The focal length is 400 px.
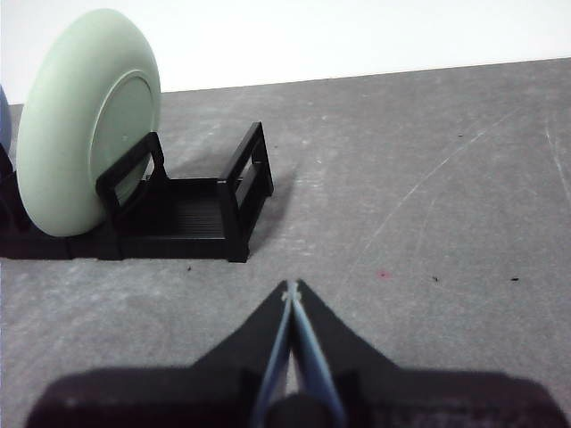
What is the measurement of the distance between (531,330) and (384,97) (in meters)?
0.45

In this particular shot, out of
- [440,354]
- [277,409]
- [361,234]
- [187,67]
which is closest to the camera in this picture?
[277,409]

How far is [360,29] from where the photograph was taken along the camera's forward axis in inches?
27.54

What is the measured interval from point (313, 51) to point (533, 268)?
1.862ft

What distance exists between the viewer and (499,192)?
0.37 meters

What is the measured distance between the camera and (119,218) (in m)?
0.35

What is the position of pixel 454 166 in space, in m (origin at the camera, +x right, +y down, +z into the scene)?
(0.168, -0.048, 0.419)

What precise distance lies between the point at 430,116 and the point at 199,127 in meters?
0.33

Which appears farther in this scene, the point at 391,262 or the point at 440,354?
the point at 391,262

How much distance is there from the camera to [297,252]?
0.34 meters

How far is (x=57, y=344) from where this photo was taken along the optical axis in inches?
11.22

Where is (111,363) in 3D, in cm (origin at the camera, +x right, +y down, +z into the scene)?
(-11.9, 9.9, 26.6)

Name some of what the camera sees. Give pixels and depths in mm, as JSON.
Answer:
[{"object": "green plate", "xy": [85, 120], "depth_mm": 285}]

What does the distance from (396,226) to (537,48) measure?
0.54m

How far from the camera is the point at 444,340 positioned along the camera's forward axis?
25.0 centimetres

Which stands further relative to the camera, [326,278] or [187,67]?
[187,67]

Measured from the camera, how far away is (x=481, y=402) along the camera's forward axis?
5.3 centimetres

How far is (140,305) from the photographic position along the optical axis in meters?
0.31
